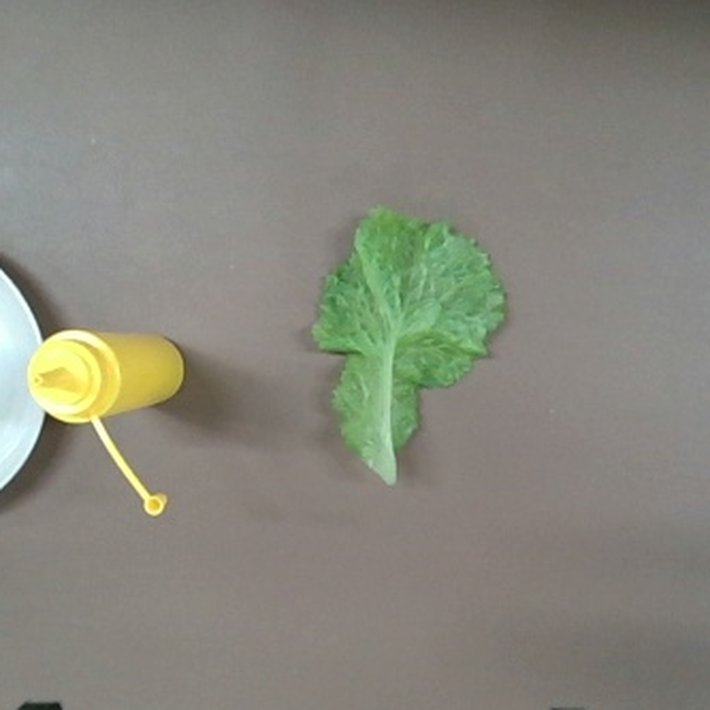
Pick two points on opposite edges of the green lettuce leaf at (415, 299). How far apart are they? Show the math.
Physical size ≈ 13.9 cm
Endpoints: (337, 408), (462, 235)
Size in the image = √((462 - 337)² + (408 - 235)²) = 213 px
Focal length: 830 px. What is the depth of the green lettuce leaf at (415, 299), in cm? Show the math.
Depth = focal length × physical size / size in the image = 830 × 13.9 / 213 = 54.2 cm
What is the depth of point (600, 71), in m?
0.531
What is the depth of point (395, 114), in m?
0.539
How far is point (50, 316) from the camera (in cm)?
56.1
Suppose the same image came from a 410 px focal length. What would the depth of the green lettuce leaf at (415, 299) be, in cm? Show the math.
Depth = focal length × physical size / size in the image = 410 × 13.9 / 213 = 26.8 cm
